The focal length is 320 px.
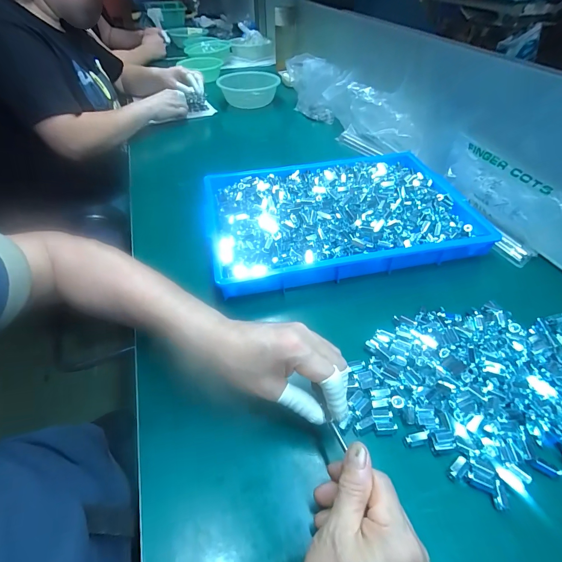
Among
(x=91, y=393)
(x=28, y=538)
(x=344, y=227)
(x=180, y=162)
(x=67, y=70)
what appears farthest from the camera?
(x=91, y=393)

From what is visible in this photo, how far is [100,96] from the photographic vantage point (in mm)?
830

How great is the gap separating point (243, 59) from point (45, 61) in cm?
80.5

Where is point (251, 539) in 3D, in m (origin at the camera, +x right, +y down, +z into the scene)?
(-0.025, 0.223, 0.278)

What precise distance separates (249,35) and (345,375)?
1.484 m

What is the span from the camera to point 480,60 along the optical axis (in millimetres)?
528

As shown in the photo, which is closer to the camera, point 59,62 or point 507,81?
point 507,81

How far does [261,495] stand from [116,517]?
0.154 m

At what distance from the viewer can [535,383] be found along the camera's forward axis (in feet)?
1.095

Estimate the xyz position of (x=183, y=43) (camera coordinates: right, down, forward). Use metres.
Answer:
(-0.438, -1.065, 1.449)

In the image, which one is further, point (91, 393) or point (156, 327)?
point (91, 393)

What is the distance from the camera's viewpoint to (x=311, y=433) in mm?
327

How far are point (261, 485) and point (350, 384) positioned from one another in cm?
13.6

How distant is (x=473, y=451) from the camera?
0.307m

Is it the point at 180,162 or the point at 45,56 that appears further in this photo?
the point at 180,162

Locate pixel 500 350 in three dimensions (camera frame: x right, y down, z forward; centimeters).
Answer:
(24.5, 7.8, 36.1)

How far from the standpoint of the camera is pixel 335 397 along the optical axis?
0.279 metres

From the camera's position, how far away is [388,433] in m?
0.325

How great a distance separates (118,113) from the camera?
754 mm

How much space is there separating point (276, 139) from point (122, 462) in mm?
949

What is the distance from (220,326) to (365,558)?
20.0 centimetres

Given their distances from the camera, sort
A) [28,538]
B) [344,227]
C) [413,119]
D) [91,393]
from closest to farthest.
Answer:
[28,538] < [344,227] < [413,119] < [91,393]

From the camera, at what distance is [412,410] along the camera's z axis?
1.099 ft
